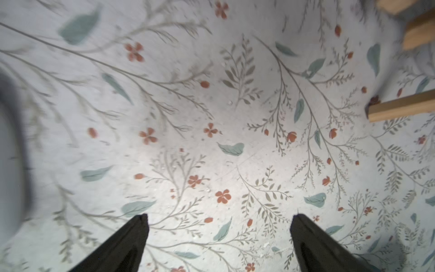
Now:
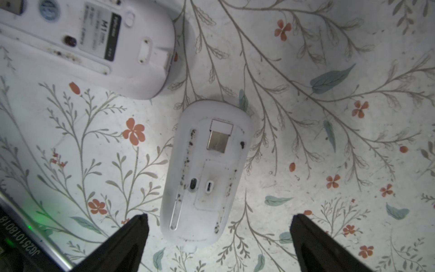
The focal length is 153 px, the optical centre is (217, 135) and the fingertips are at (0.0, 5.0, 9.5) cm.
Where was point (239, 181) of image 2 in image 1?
[35, 165]
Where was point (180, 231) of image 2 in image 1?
out of view
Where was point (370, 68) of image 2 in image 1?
[121, 5]
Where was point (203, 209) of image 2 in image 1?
out of view
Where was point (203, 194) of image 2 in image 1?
out of view
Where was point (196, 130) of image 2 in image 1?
out of view
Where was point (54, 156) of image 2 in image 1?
out of view
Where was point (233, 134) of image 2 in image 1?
out of view
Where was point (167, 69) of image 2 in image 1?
out of view
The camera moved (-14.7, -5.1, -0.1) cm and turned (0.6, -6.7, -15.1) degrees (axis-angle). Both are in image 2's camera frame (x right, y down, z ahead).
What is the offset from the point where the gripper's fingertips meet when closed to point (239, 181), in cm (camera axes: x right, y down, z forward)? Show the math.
Match in image 1: (35, 165)
Lens distortion: small
Corrected for the turn = (35, 165) rotated by (-0.6, 6.7, 15.1) degrees = (71, 122)
Parallax in x = 71 − 239 = -168 px
Pixels from centre = 71 − 217 = -146 px
Depth = (focal length × move right − pixels from centre × move ahead) ÷ parallax = (153 × (-14.7) − (-146) × (-0.1)) ÷ (-168) = (-2249.1 − 14.6) ÷ (-168) = -2263.7 ÷ (-168) = 13.5 cm
Right of the camera ≈ 2.0 cm
Down from the camera ≈ 3.8 cm
From the fingertips = (right, down, depth) − fingertips = (2.0, 3.8, 13.5) − (0.0, 5.0, 9.5) = (2.0, -1.2, 4.0) cm
Is that point where the fingertips would close? no
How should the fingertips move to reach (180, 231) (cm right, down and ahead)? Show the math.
Match in image 1: out of view, so can't triangulate
Estimated depth ≈ 11.6 cm
Right of the camera ≈ -2.8 cm
Down from the camera ≈ 6.8 cm
From the fingertips = (right, down, depth) − fingertips = (-2.8, 6.8, 11.6) − (0.0, 5.0, 9.5) = (-2.8, 1.8, 2.1) cm
Is that point where the fingertips would close? no
